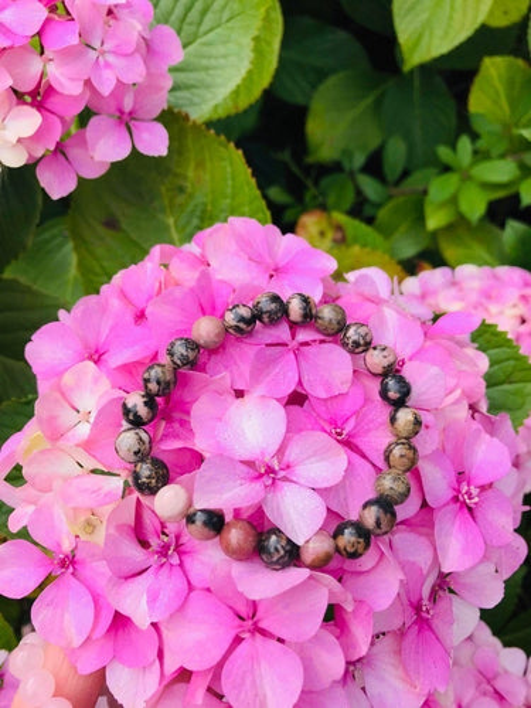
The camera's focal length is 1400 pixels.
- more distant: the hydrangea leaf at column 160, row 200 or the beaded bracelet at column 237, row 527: hydrangea leaf
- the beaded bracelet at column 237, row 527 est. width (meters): 0.07
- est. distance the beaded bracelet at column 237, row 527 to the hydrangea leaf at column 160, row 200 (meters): 0.18
